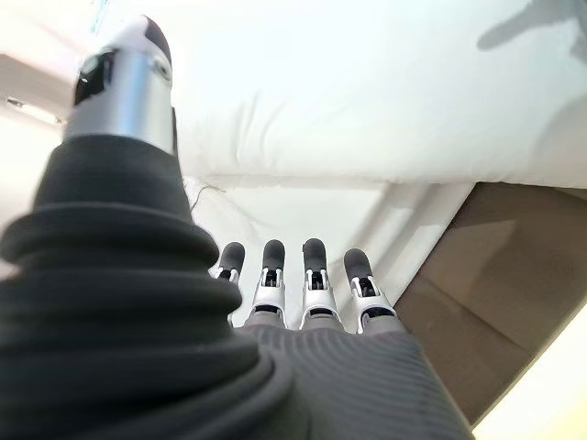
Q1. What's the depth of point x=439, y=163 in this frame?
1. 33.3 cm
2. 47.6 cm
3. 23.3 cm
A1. 1

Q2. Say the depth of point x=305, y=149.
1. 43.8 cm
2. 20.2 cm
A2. 1

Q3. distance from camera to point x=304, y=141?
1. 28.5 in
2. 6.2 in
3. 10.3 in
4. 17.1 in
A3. 4

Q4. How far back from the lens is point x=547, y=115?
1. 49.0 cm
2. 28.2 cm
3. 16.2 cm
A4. 2

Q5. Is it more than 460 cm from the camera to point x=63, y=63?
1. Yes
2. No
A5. 2

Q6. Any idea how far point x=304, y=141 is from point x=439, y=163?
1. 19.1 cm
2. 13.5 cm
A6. 1

